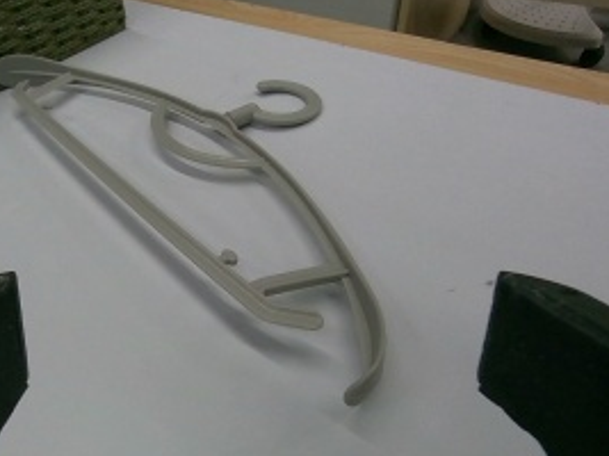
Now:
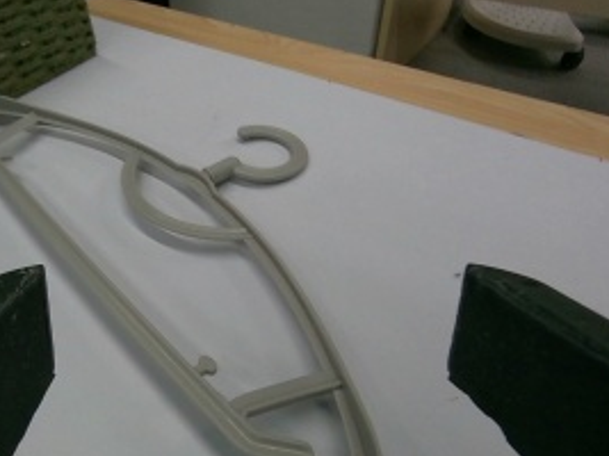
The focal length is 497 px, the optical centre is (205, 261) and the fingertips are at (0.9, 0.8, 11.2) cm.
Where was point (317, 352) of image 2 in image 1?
[327, 250]
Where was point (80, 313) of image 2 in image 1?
[114, 229]
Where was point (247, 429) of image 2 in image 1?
[265, 301]
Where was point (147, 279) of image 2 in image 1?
[175, 202]
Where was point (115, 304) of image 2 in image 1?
[146, 217]
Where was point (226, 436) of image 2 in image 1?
[246, 314]
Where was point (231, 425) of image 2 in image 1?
[251, 298]
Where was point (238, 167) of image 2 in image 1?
[257, 112]
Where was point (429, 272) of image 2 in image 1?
[436, 197]
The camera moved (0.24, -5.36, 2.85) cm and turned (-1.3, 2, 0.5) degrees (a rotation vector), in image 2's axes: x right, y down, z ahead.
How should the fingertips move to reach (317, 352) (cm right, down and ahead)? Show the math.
Match in image 1: (327, 250)
Lens distortion: small
Without the rotation = (327, 250) rotated by (1.3, -2, -0.5) degrees = (309, 238)
Parallax in y = 238 - 352 = -114 px
Pixels from centre = 238 - 261 = -23 px
Depth = (focal length × move down - pixels from centre × move ahead) / parallax = (497 × (-5.36) - (-23) × 2.85) / (-114) = (-2663.92 - (-65.55)) / (-114) = -2598.37 / (-114) = 22.8 cm
Right of the camera = (x - centre x) × depth / focal length = (317 - 205) × 22.8 / 497 = 5.1 cm
Down from the camera = (y - centre y) × depth / focal length = (352 - 261) × 22.8 / 497 = 4.2 cm
Offset = (right, down, depth) - fingertips = (5.1, 4.2, 22.8) - (0.9, 0.8, 11.2) = (4.2, 3.4, 11.6) cm
Between the fingers? no
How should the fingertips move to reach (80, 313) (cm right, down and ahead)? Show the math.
Match in image 1: (114, 229)
Lens distortion: small
Without the rotation = (114, 229) rotated by (1.3, -2, -0.5) degrees = (95, 218)
Parallax in y = 218 - 313 = -95 px
Pixels from centre = 218 - 261 = -43 px
Depth = (focal length × move down - pixels from centre × move ahead) / parallax = (497 × (-5.36) - (-43) × 2.85) / (-95) = (-2663.92 - (-122.55)) / (-95) = -2541.37 / (-95) = 26.8 cm
Right of the camera = (x - centre x) × depth / focal length = (80 - 205) × 26.8 / 497 = -6.7 cm
Down from the camera = (y - centre y) × depth / focal length = (313 - 261) × 26.8 / 497 = 2.8 cm
Offset = (right, down, depth) - fingertips = (-6.7, 2.8, 26.8) - (0.9, 0.8, 11.2) = (-7.6, 2.0, 15.6) cm
Between the fingers? no
